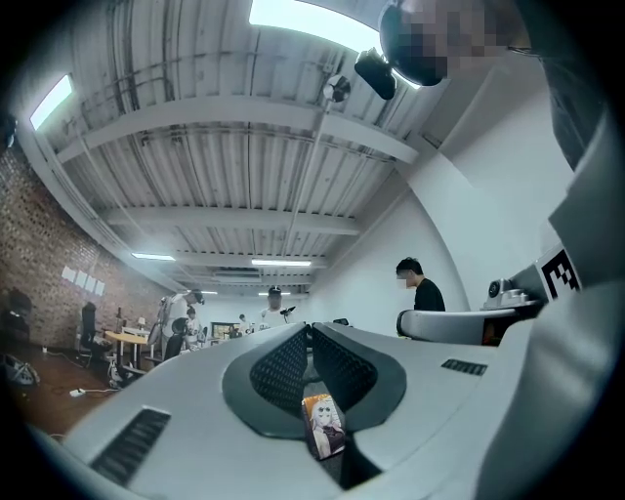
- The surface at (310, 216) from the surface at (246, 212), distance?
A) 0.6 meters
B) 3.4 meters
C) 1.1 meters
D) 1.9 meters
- C
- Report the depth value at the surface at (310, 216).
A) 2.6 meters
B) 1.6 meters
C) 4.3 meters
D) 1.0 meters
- A
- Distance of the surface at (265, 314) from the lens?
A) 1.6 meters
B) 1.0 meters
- A
